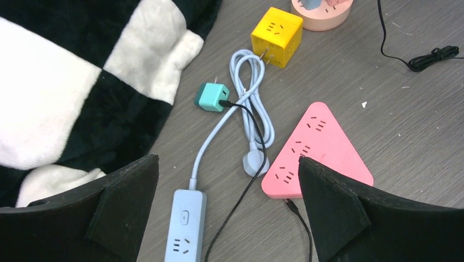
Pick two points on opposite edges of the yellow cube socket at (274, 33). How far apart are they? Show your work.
Real size ≈ 7.2 cm
Edge pixels: (258, 23), (296, 48)
Size in pixels = √((296 − 258)² + (48 − 23)²) = 45 px
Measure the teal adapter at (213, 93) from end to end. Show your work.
Real size ≈ 4.7 cm
Edge pixels: (206, 110), (218, 83)
Size in pixels = √((218 − 206)² + (110 − 83)²) = 30 px
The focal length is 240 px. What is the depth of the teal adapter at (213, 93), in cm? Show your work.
Distance = focal length × real size / size in pixels = 240 × 4.7 / 30 = 37.6 cm
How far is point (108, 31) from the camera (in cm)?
30.2
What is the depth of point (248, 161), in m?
0.32
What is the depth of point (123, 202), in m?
0.10
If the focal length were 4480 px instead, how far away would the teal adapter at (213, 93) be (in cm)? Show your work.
Distance = focal length × real size / size in pixels = 4480 × 4.7 / 30 = 701.9 cm
